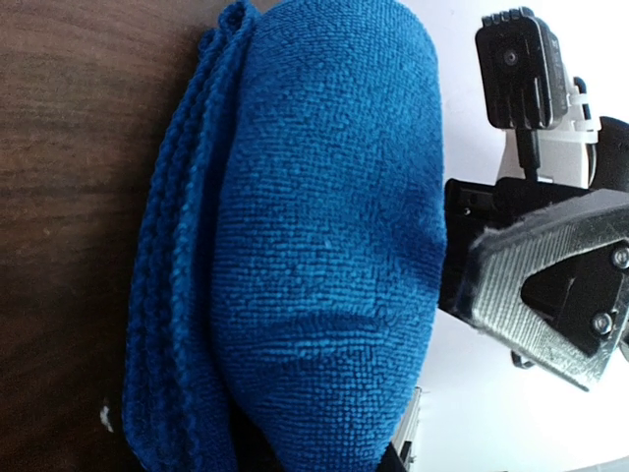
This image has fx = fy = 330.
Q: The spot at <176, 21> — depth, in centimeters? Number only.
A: 6.9
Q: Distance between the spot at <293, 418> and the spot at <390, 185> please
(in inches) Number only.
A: 2.0
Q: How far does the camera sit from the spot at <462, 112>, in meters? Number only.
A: 0.412
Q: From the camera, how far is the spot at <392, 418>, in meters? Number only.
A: 0.062
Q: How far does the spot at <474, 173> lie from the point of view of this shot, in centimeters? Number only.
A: 42.1
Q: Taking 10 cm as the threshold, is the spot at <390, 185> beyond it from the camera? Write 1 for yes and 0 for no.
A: 0
